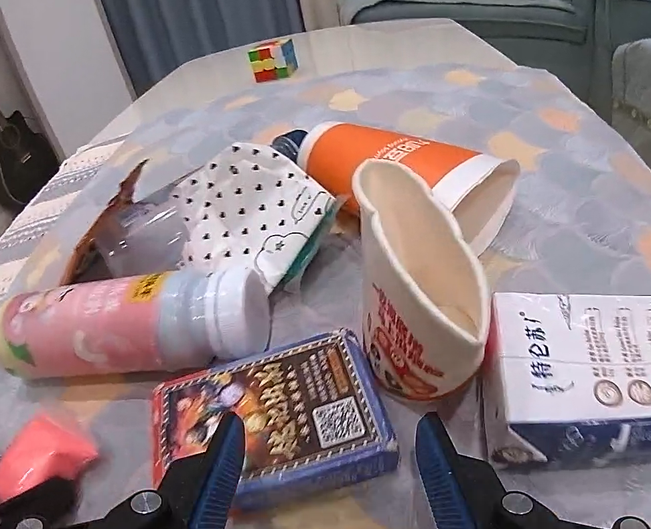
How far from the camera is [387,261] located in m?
0.115

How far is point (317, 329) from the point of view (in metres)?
0.195

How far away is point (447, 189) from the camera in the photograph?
0.184 meters

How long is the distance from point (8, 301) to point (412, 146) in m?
0.248

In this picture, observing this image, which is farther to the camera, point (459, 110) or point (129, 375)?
point (459, 110)

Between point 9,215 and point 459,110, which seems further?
point 9,215

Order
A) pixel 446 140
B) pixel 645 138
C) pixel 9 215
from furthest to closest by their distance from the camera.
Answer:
1. pixel 9 215
2. pixel 645 138
3. pixel 446 140

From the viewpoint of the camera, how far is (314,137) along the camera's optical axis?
248mm

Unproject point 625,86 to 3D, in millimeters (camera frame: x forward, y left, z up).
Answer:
(811, -778, 510)

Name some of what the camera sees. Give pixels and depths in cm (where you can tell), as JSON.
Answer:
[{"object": "milk carton", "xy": [634, 379], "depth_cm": 10.5}, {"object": "puzzle cube", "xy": [274, 60], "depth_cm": 56.9}, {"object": "orange cup", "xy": [400, 157]}, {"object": "pink bottle", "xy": [119, 325], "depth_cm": 16.7}, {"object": "squashed paper cup", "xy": [420, 292], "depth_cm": 10.6}, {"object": "dotted wrapper", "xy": [254, 205], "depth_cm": 21.8}]

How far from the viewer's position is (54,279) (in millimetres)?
285

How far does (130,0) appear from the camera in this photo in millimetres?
1673

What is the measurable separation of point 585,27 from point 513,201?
1.152 meters

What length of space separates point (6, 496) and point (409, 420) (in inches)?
7.28

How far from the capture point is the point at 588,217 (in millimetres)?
221

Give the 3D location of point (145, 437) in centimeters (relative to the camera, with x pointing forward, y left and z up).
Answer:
(16.5, 8.4, -7.7)

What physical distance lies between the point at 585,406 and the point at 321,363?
0.098 m

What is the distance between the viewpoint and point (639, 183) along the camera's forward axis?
24.1 cm
